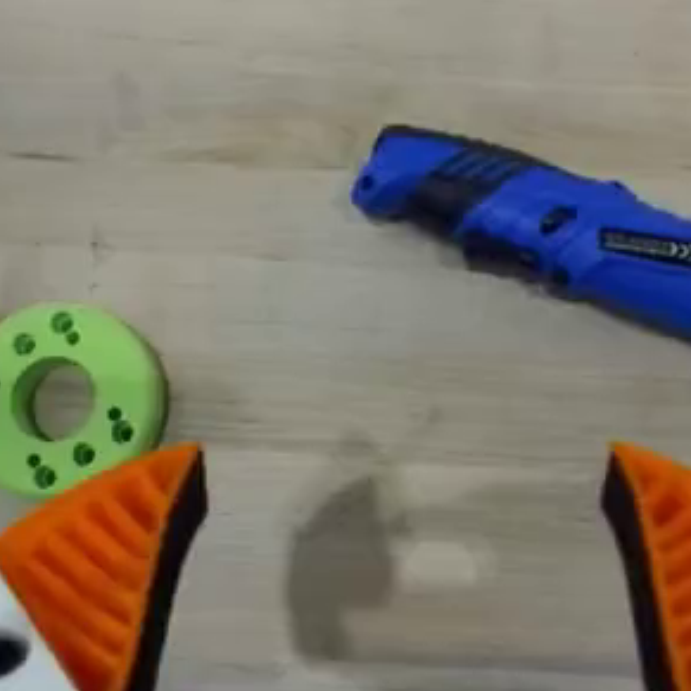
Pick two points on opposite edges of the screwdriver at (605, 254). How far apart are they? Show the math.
True size ≈ 5.1 cm
Edge pixels: (587, 300), (631, 190)
Size in pixels = √((631 − 587)² + (300 − 190)²) = 118 px
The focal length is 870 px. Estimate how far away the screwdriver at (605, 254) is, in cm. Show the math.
Distance from the camera = focal length × true size / size in pixels = 870 × 5.1 / 118 = 37.6 cm
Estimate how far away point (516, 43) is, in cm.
42.6
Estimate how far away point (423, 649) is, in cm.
38.5
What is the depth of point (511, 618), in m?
0.387
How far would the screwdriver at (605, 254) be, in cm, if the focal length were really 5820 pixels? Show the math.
Distance from the camera = focal length × true size / size in pixels = 5820 × 5.1 / 118 = 251.5 cm
